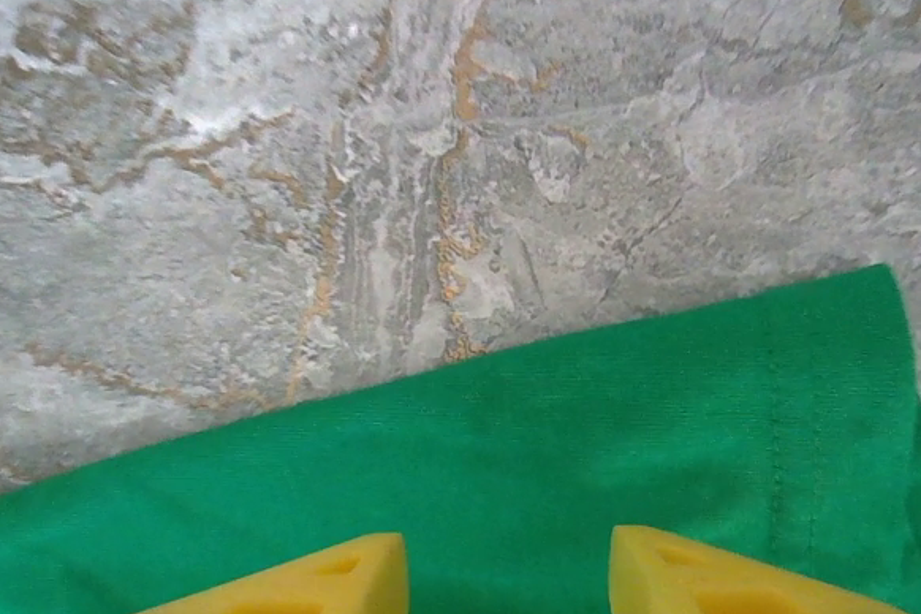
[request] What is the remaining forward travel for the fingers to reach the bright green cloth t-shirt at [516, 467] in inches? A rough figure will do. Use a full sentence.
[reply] In the pointing direction, the distance still to close between the jaws and the bright green cloth t-shirt at [516, 467] is 1 in.
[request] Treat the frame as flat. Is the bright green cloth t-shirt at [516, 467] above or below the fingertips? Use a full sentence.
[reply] In the frame, the bright green cloth t-shirt at [516, 467] is above the fingertips.
